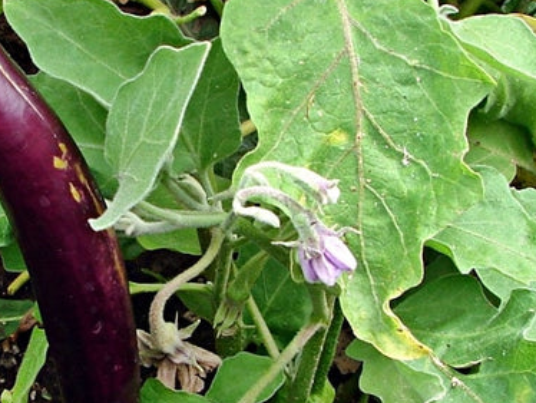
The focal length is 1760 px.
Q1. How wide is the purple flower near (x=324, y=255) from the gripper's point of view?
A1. Approx. 23mm

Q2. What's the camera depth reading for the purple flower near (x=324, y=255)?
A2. Approx. 682mm

